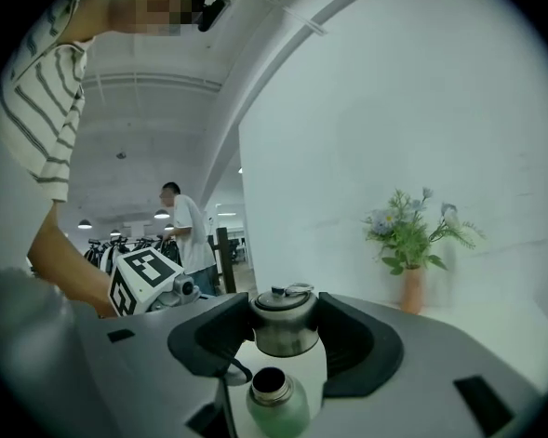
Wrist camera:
- Range to the steel lid at pixel (x=279, y=301), in m?
- 0.095 metres
- Find the real distance, not the image one, between the spot at (x=354, y=210) and the steel lid at pixel (x=279, y=301). Give it in m.
- 0.435 metres
- How much is the distance from the spot at (x=263, y=108) to the spot at (x=204, y=322), in m?
- 1.169 metres
- What is the distance between the camera and the spot at (x=231, y=217), in m?
- 5.080 metres
- Please report the distance between the lens and the spot at (x=234, y=200). Give it in m.
- 4.972 metres
